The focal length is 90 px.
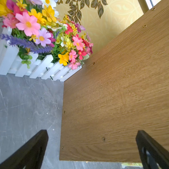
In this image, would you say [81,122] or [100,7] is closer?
[81,122]

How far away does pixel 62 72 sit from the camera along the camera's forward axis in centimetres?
32.4

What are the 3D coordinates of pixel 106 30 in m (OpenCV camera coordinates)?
(0.126, -0.285, 0.523)

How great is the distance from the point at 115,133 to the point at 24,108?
0.783ft

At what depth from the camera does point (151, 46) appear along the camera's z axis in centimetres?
17.4

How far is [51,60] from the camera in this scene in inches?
9.92

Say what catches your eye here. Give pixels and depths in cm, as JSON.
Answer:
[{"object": "light-brown wood-grain shelf", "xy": [152, 87], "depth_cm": 15.4}]

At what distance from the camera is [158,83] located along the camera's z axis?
5.88 inches

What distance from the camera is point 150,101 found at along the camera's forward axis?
15.0 centimetres

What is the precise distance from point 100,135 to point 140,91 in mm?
117

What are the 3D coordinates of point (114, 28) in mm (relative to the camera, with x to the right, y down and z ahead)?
(165, -289, 504)

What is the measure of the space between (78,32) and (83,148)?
0.301m

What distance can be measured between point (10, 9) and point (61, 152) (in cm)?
32.6

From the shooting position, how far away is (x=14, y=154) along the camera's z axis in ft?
0.233

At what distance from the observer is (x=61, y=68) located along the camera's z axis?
1.014 ft

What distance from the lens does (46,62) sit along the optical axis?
254mm

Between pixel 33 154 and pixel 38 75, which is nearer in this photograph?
pixel 33 154

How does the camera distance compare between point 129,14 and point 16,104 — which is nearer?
point 16,104
